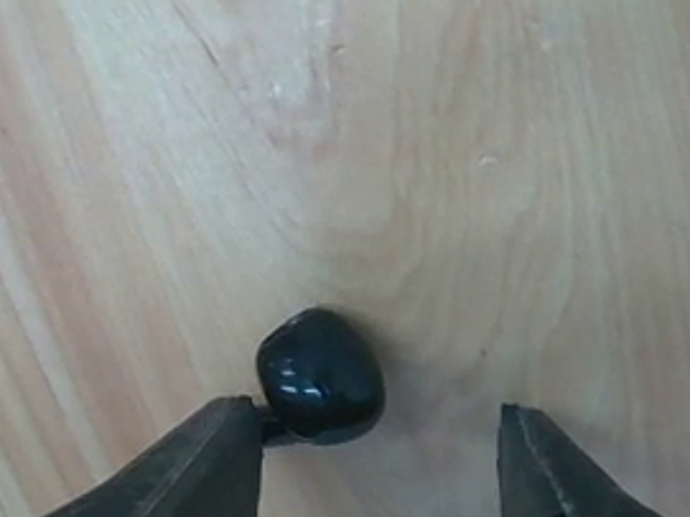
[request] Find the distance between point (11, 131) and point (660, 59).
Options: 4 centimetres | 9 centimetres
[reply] 9 centimetres
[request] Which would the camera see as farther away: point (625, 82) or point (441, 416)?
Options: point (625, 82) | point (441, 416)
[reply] point (441, 416)
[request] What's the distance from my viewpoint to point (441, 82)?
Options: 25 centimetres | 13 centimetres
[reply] 13 centimetres
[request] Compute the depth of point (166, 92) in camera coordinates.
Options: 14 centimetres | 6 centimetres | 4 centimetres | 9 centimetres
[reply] 14 centimetres
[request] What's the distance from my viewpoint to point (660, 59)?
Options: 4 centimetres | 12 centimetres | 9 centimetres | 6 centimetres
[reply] 12 centimetres
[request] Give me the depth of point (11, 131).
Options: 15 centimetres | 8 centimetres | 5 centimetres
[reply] 15 centimetres
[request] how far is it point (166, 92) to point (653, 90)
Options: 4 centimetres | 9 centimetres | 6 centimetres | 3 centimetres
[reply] 6 centimetres
